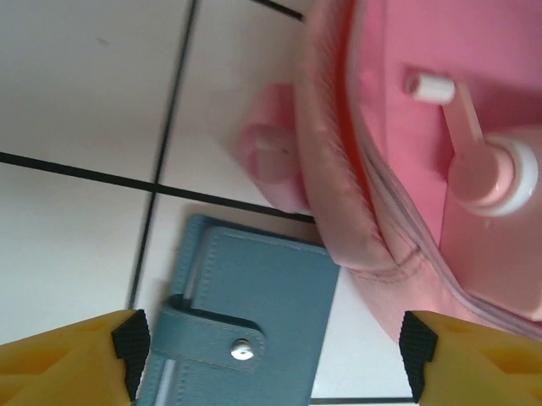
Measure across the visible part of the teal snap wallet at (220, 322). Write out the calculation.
True size ≈ 8.2 cm
Opposite edges: (161, 308), (322, 346)
Apparent size = √((322 - 161)² + (346 - 308)²) = 165 px
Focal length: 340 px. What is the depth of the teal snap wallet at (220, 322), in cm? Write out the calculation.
Distance from the camera = focal length × true size / apparent size = 340 × 8.2 / 165 = 16.9 cm
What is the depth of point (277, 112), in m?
0.166
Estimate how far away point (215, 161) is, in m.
0.160
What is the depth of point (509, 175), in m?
0.134
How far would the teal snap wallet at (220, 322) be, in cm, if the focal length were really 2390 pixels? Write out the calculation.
Distance from the camera = focal length × true size / apparent size = 2390 × 8.2 / 165 = 118.8 cm
